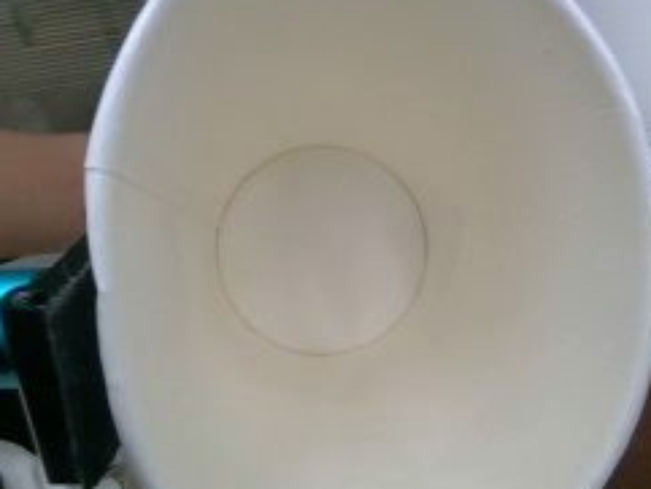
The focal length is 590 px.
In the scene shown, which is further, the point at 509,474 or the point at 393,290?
the point at 393,290

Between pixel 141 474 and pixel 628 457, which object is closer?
pixel 141 474

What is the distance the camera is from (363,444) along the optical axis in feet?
0.351

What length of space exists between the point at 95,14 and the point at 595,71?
1330mm

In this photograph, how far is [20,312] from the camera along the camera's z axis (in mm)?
72

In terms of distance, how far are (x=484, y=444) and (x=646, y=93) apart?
17.4cm

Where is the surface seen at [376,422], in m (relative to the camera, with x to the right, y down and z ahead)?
(0.010, 0.035, 0.114)

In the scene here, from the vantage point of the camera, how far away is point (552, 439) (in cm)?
9.2

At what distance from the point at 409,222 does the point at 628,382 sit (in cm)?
6.7

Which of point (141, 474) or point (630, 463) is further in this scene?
point (630, 463)

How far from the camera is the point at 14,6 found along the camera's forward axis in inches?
46.68

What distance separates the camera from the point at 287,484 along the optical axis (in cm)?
9.3

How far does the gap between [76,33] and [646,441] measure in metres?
1.297

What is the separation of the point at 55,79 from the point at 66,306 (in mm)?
1351

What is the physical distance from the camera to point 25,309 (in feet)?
0.236

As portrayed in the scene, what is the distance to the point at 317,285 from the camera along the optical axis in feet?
0.477

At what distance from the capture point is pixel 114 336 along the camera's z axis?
7.6 cm

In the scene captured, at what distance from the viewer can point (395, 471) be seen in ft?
0.328

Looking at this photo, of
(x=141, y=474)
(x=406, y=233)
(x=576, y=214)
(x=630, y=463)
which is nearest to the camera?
(x=141, y=474)

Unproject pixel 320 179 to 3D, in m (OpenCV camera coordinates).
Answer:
(-0.001, -0.016, 0.144)

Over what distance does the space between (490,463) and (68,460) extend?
0.064 meters

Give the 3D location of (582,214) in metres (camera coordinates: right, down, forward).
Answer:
(0.043, -0.005, 0.095)

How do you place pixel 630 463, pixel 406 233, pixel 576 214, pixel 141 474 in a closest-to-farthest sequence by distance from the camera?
pixel 141 474 → pixel 576 214 → pixel 406 233 → pixel 630 463
